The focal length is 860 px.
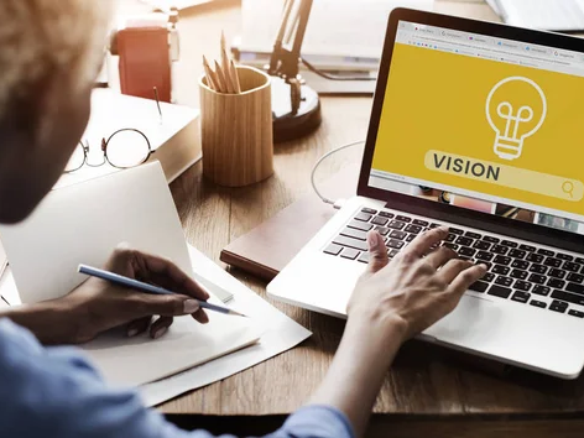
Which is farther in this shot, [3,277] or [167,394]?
[3,277]

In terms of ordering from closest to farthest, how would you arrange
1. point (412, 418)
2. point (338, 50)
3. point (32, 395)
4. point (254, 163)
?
point (32, 395) < point (412, 418) < point (254, 163) < point (338, 50)

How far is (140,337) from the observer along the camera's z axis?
3.25ft

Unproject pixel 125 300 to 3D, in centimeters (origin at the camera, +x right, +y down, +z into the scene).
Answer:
(-19, 9, 98)

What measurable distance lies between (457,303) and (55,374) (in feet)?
1.64

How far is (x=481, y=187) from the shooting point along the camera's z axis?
3.75 feet

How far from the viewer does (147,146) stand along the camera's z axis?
1293 millimetres

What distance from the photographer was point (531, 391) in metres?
0.92

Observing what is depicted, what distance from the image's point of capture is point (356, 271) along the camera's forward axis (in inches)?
42.3

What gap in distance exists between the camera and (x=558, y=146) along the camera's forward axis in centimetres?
110

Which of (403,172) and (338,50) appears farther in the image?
(338,50)

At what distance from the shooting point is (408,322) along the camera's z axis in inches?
36.7

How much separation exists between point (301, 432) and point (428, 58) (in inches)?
22.3

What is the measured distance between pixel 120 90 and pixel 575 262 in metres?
0.83

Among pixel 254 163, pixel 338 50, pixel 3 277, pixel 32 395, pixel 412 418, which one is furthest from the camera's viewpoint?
pixel 338 50

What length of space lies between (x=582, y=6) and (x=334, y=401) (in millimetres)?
1388

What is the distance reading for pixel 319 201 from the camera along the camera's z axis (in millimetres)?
1267

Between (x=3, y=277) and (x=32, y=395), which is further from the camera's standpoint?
(x=3, y=277)

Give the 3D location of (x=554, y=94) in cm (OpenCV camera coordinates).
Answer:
(33, -16, 109)

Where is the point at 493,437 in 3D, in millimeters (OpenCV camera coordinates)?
(217, 235, 926)

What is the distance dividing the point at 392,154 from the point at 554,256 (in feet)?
0.85

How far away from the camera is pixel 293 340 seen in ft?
3.28

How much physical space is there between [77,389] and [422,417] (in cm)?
40
